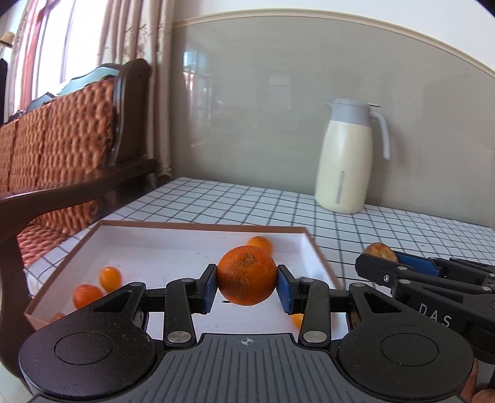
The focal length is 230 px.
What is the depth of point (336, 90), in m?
0.555
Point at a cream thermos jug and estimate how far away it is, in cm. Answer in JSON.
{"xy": [344, 170], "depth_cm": 49.5}
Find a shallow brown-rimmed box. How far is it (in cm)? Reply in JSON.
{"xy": [153, 254], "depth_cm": 33.3}
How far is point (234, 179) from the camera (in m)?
0.738
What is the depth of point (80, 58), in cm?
81.5
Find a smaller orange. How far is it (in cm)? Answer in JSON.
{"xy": [110, 277], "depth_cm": 24.3}
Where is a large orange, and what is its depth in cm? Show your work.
Pixel: (246, 270)
Opposite edges: (217, 275), (277, 275)
Size in pixels = 277 - 217 = 60 px
Actual size: about 3.5 cm
Depth = focal length * actual size / size in pixels = 230 * 3.5 / 60 = 13.4 cm
